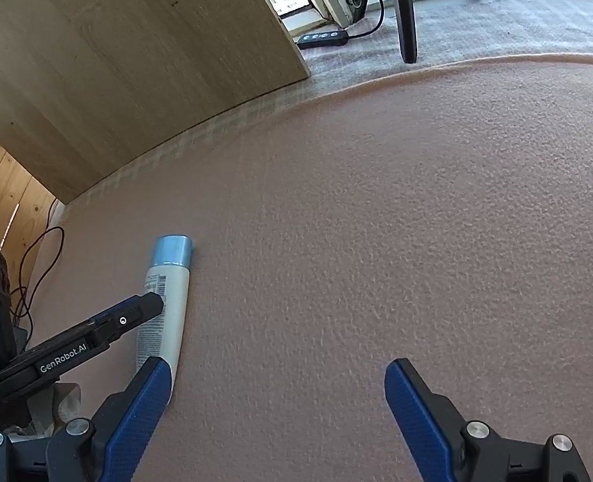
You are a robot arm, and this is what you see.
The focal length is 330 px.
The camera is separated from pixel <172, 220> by 0.325 m.
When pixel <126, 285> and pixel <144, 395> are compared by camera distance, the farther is pixel <126, 285>.
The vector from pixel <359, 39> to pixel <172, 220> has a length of 0.303 m.
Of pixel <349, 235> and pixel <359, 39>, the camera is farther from pixel <359, 39>.
